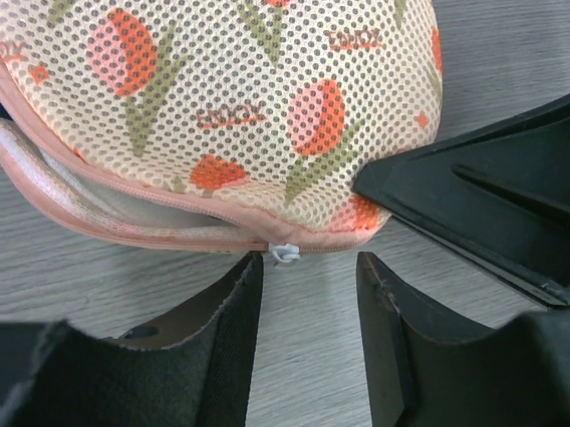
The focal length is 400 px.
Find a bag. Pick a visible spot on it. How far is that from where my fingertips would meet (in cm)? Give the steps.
Where the fingertips would meet: at (313, 261), depth ≈ 14.9 cm
Bag: at (195, 109), depth ≈ 13.1 cm
Ahead = object depth - fingertip depth = 13.1 - 14.9 = -1.8 cm
Right of the fingertips ≈ -3.9 cm
Down from the fingertips ≈ -5.3 cm
Total distance = √(ahead² + right² + down²) = √((-1.8)² + (-3.9)² + (-5.3)²) = 6.8 cm
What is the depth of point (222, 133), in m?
0.134
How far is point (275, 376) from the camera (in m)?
0.201
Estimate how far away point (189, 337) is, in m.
0.071
